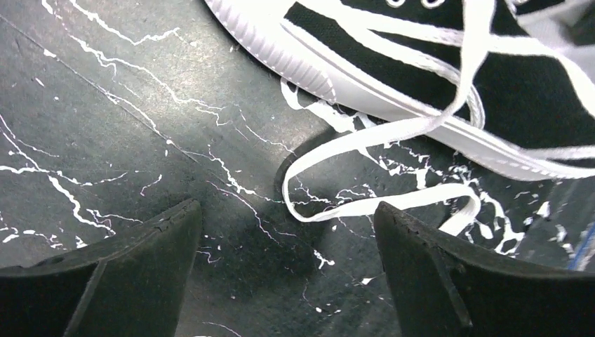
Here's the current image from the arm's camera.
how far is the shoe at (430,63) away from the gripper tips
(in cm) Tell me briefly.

9.0 cm in a straight line.

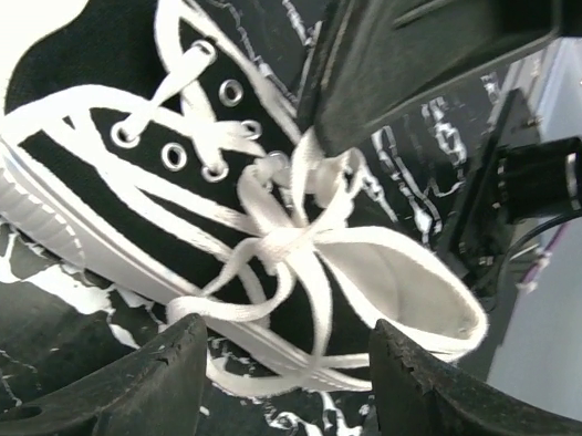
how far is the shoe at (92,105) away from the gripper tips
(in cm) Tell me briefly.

8.7 cm in a straight line.

